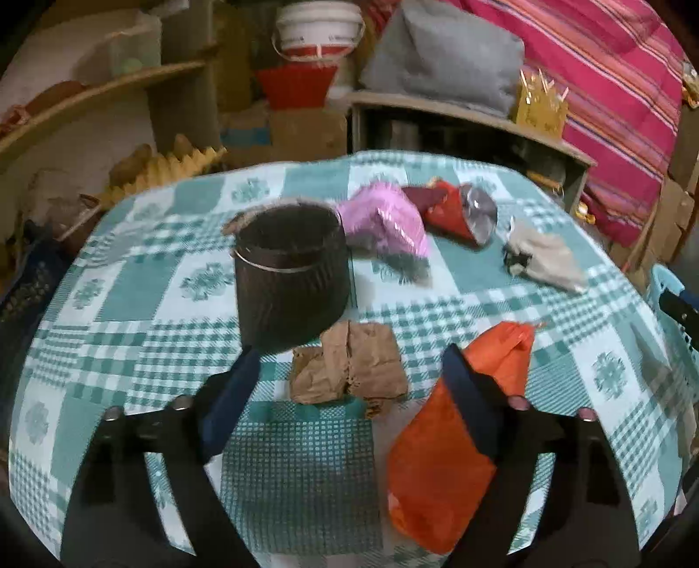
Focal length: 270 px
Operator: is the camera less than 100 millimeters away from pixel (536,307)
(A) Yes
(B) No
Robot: B
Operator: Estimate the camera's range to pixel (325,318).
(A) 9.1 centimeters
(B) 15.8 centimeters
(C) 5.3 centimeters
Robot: B
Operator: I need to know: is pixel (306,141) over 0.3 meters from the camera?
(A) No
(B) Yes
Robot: B
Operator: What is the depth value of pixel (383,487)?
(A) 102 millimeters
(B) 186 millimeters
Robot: A
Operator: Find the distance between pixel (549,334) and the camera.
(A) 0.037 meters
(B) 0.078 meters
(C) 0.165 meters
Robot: C
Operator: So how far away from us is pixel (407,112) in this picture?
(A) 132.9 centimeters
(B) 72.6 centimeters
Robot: B
